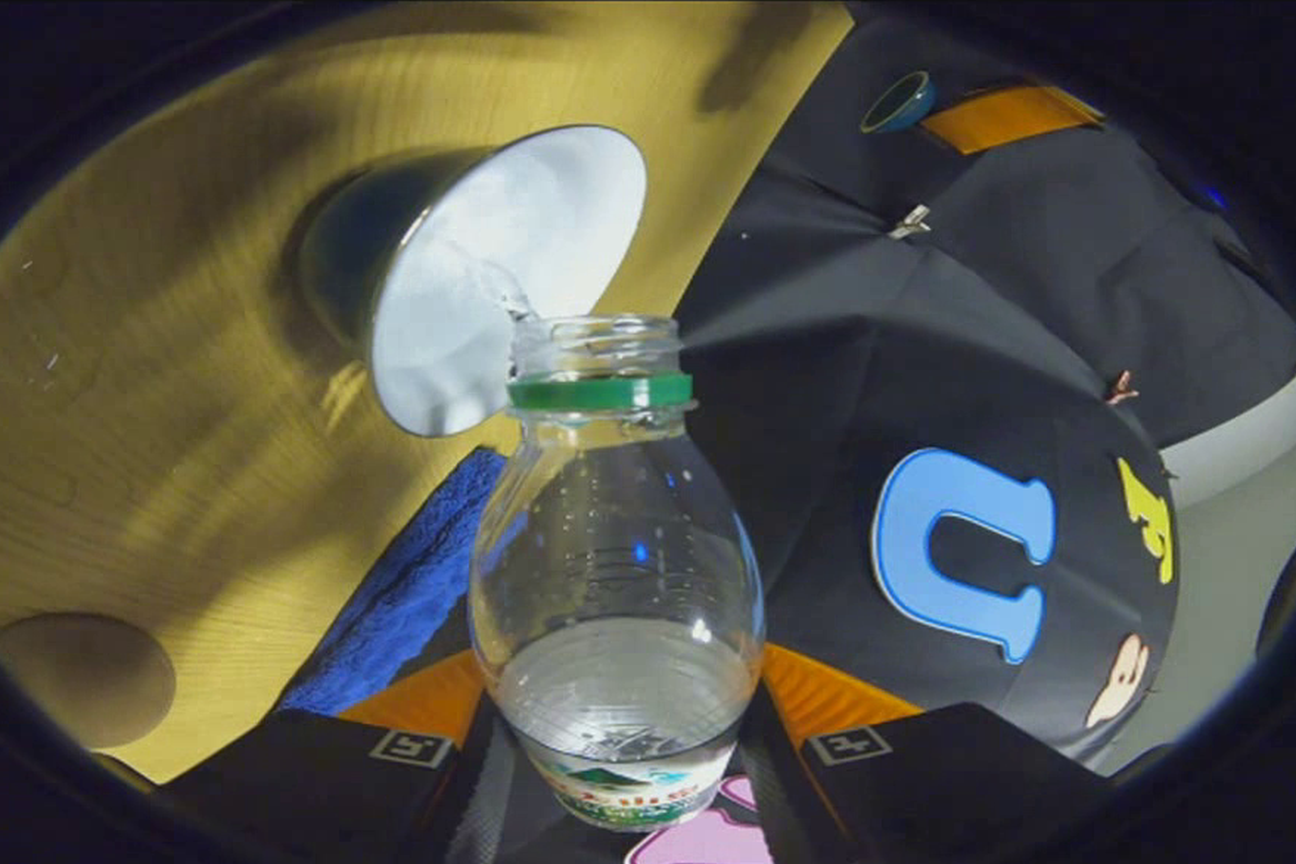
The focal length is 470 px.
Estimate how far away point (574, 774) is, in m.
0.09
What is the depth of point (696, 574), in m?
0.09
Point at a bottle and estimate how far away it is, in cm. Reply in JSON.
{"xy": [618, 609], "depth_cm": 8.5}
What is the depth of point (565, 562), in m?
0.09
